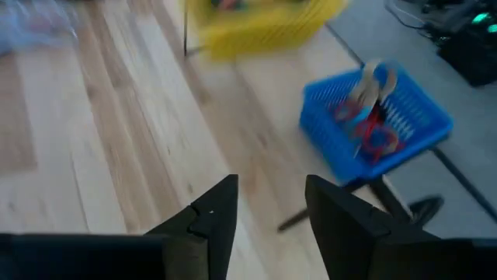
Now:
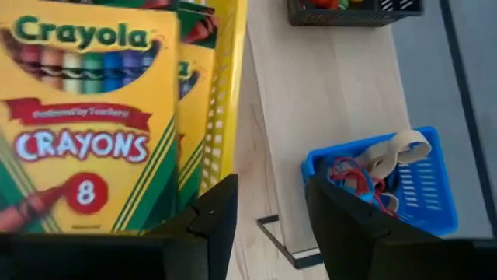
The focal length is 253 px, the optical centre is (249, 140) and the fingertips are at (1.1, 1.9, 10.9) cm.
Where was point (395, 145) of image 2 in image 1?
[368, 77]
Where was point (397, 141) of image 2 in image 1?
[367, 72]
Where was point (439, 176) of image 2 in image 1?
[418, 98]
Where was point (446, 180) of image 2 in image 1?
[425, 96]
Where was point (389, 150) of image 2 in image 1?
[367, 85]
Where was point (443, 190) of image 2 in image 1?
[428, 107]
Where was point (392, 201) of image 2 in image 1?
[390, 136]
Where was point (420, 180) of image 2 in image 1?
[404, 107]
